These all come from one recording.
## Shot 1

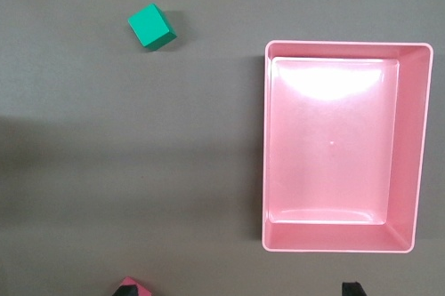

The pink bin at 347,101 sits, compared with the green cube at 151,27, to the right in the photo.
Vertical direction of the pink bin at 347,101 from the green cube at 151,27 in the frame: down
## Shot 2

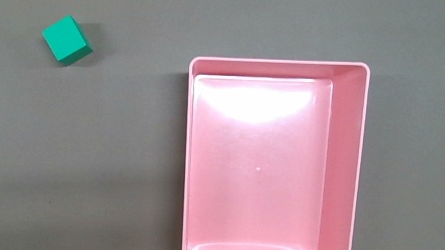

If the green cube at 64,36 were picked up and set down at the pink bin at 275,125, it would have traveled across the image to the right.
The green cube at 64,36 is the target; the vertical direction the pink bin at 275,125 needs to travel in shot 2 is up.
